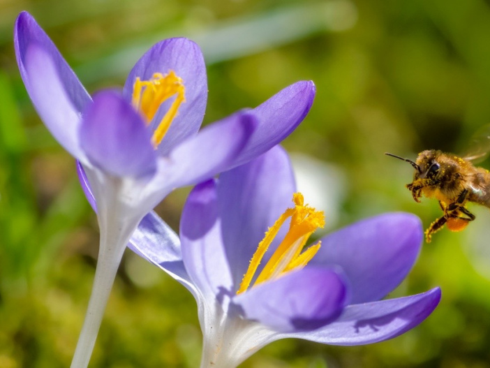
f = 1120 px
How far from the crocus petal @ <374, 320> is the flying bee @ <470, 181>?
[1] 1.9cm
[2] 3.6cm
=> [2] 3.6cm
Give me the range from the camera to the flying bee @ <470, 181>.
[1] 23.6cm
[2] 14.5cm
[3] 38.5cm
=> [2] 14.5cm
